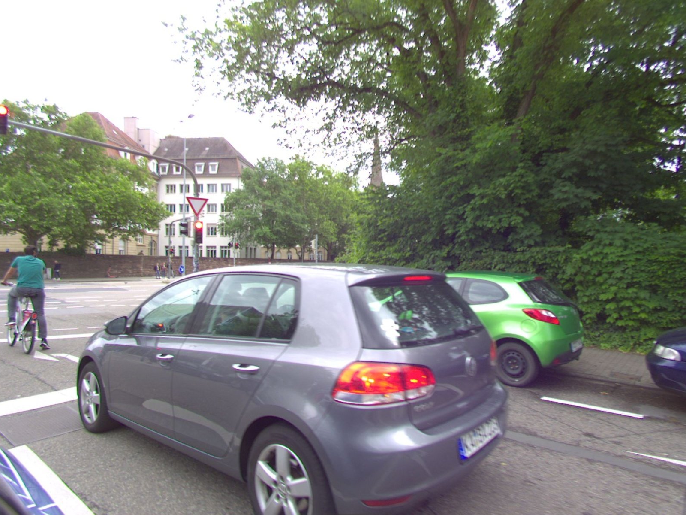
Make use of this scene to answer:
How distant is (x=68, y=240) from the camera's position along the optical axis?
144 feet

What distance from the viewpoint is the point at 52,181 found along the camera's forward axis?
126 feet

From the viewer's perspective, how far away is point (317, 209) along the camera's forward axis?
77269mm

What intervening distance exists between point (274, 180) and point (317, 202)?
839 cm

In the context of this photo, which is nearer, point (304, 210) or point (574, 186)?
point (574, 186)

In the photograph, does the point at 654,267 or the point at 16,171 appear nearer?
the point at 654,267

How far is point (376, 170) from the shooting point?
47.7 feet

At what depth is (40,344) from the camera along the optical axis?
292 inches

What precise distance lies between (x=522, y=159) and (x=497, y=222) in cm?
163

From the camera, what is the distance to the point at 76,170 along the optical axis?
3998 centimetres

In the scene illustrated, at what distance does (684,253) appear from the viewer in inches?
276

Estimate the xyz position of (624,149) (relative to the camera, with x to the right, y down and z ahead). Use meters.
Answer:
(5.67, -2.11, 8.51)

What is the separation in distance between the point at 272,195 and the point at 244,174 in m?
6.53

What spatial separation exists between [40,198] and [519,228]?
40.0 metres

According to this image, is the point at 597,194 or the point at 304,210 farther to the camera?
the point at 304,210

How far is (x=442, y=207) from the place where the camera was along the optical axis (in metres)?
9.77

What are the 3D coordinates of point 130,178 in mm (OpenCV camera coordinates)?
(-22779, -8258, 46421)

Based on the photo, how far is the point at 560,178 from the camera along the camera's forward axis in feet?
29.7

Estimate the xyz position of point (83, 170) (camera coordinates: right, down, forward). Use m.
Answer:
(-25.00, -8.14, 41.76)

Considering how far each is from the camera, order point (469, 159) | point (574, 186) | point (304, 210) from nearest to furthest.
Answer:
1. point (574, 186)
2. point (469, 159)
3. point (304, 210)

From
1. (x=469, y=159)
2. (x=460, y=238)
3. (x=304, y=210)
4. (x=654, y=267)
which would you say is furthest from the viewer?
(x=304, y=210)

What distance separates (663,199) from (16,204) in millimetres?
42615

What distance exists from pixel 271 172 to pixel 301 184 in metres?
4.95
